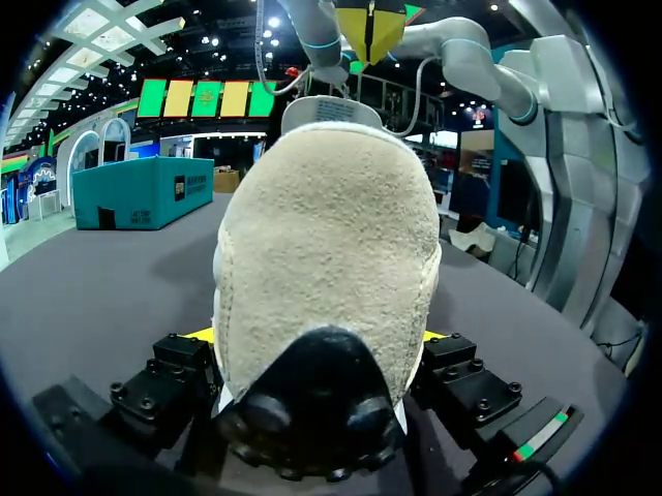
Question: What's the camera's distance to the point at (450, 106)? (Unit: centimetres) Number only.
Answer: 308.7

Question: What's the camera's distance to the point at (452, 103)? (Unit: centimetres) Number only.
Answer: 305.6

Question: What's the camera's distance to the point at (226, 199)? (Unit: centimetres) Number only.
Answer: 69.0

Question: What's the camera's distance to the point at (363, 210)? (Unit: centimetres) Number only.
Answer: 5.6

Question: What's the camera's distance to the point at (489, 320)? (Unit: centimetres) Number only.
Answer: 16.6

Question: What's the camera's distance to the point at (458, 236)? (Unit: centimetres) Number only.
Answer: 199.4

